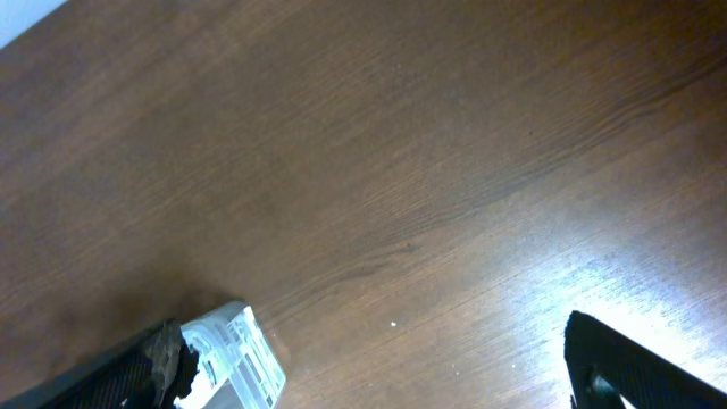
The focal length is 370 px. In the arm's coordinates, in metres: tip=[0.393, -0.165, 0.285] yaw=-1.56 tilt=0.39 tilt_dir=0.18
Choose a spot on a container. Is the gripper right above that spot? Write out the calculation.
Container: at (239, 381)
Spot straight below the gripper: (380, 223)
Error right in the image ≈ -0.118 m
Error up in the image ≈ -0.128 m
Image right, in the arm's axes = (cos(yaw), sin(yaw)) = (cos(-1.56), sin(-1.56)) = (0.011, -1.000)
Image up, in the arm's axes = (-sin(yaw), cos(yaw)) = (1.000, 0.011)
Move = error right × image right + error up × image up = -0.118 × (0.011, -1.000) + (-0.128) × (1.000, 0.011) = (-0.129, 0.117) m
New position = tip + move = (0.393, -0.165) + (-0.129, 0.117) = (0.264, -0.048) m
Length of the move = √((-0.129)² + 0.117²) = 0.174 m
Lined up (within 0.02 m)? 0.174 ≥ 0.02, so no
